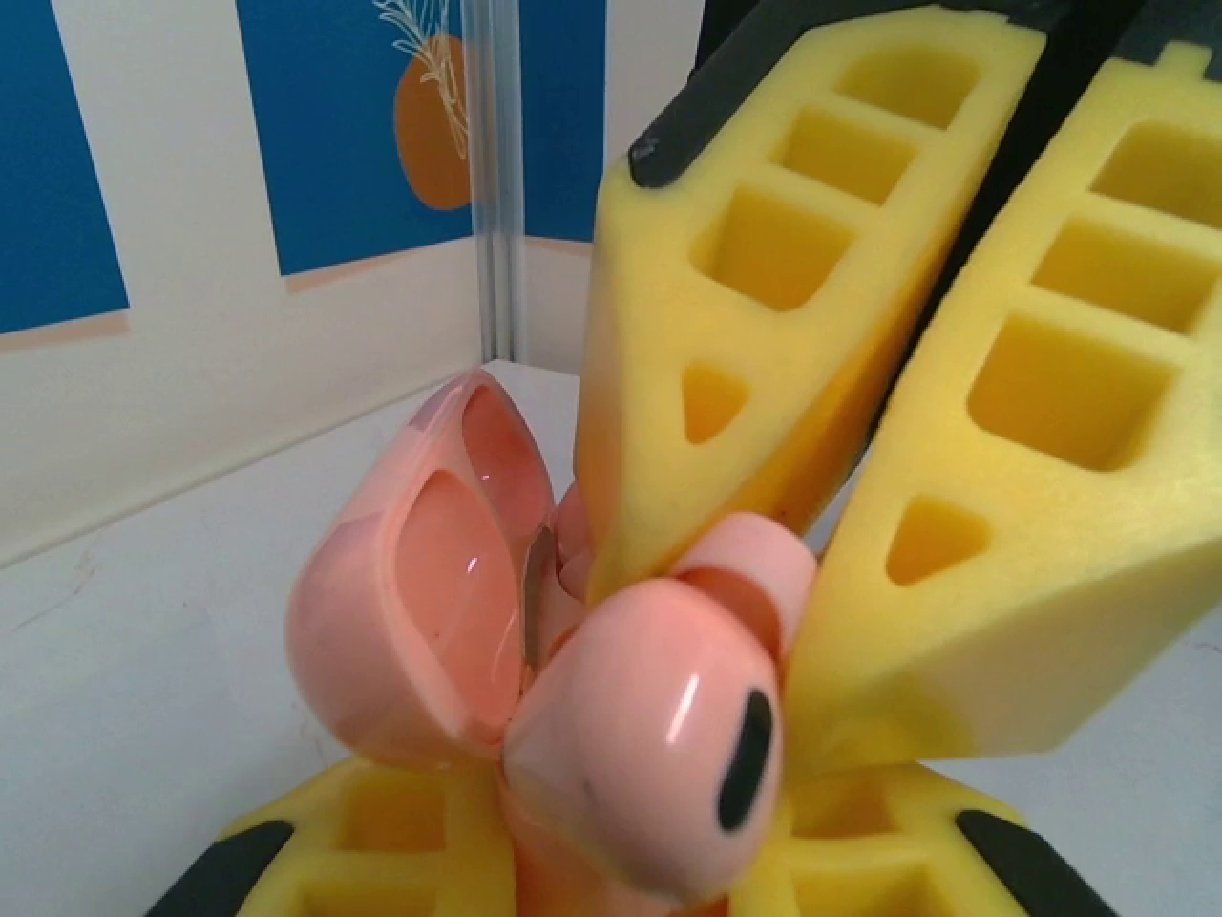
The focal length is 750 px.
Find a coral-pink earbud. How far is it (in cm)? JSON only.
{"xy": [642, 740], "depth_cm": 4.3}
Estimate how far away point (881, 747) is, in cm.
5.0
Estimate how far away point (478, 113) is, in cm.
76.7
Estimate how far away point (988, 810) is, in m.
0.067
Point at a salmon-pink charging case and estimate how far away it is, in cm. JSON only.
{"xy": [405, 610], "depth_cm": 6.1}
